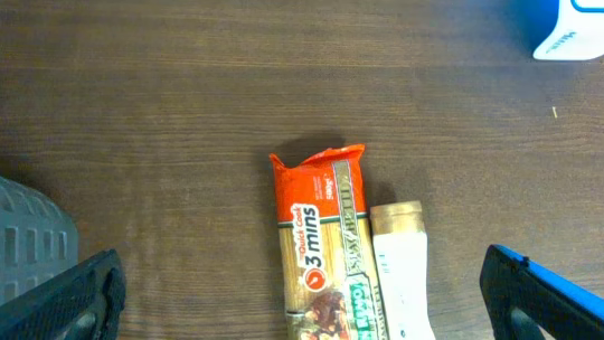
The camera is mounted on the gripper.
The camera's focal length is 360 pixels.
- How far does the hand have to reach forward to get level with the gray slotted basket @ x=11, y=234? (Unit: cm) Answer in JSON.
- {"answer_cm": 11.0}
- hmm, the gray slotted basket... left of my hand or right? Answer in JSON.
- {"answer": "left"}
